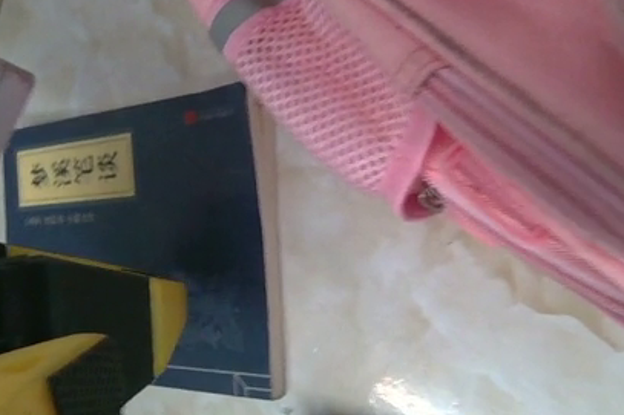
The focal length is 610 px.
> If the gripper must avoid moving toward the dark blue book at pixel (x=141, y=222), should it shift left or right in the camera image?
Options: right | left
right
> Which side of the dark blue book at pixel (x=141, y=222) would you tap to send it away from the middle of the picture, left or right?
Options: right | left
right
